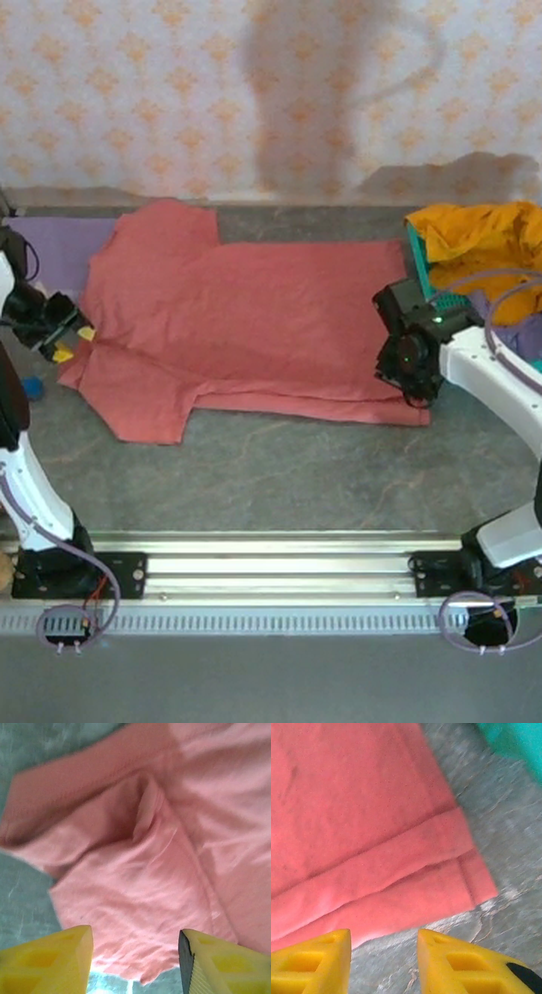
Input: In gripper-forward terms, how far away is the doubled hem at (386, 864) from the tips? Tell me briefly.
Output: That'd be 9.0cm.
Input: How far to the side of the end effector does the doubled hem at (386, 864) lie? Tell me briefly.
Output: Roughly 0.1cm to the right for the doubled hem at (386, 864).
